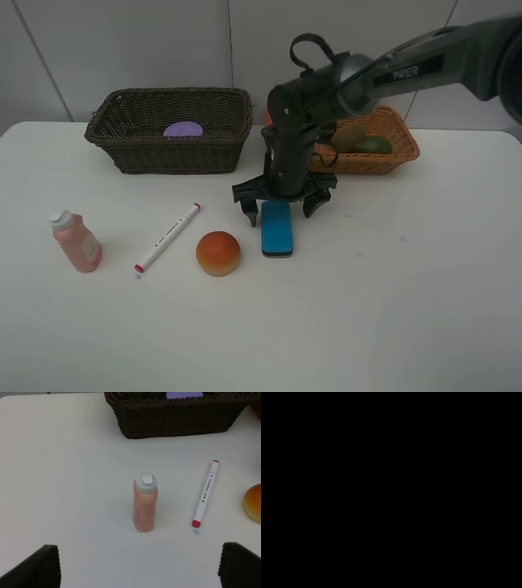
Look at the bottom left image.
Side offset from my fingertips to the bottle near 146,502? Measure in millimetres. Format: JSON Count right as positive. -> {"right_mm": 22}
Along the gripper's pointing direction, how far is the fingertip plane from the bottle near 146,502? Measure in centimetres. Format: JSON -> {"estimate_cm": 18.5}
